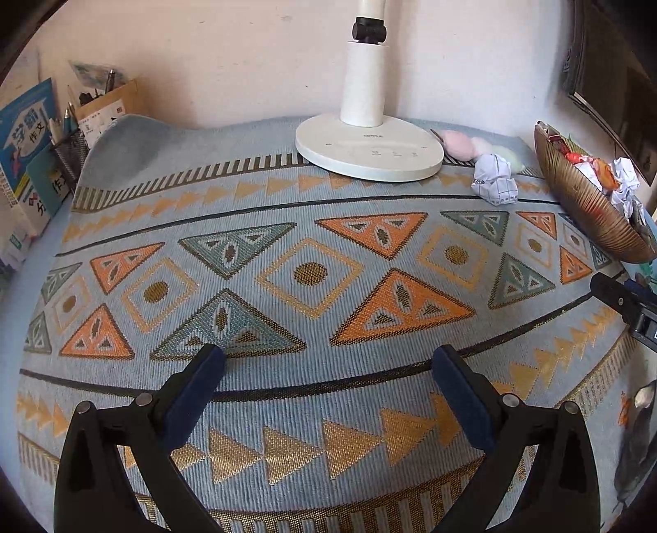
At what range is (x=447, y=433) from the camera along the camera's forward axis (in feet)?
0.298

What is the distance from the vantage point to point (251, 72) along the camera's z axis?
23.1 cm

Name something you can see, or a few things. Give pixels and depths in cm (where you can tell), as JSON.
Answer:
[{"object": "gold ribbed bowl", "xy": [575, 197]}, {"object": "crumpled paper ball", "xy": [495, 184], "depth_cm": 18.1}, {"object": "pen holder", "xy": [72, 140]}, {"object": "white desk lamp", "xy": [367, 151], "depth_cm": 20.5}]

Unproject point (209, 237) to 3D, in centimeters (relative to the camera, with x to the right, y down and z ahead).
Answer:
(-8.1, -2.5, 16.1)

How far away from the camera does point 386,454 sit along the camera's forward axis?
8.8 centimetres

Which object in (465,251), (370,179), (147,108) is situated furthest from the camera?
(147,108)

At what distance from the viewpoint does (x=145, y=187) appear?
8.13 inches

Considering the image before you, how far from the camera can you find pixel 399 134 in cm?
23.7

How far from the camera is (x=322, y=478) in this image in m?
0.081

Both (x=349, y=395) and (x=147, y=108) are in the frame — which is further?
(x=147, y=108)

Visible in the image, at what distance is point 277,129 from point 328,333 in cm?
25.8

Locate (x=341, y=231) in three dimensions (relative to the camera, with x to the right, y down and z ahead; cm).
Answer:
(1.0, -2.8, 16.5)

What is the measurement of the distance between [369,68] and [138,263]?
27.0 cm

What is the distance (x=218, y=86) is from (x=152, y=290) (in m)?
0.271

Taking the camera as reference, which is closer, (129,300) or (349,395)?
(349,395)

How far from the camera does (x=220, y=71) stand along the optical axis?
0.219 metres

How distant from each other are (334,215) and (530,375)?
0.558ft

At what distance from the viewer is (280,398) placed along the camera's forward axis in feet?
0.338
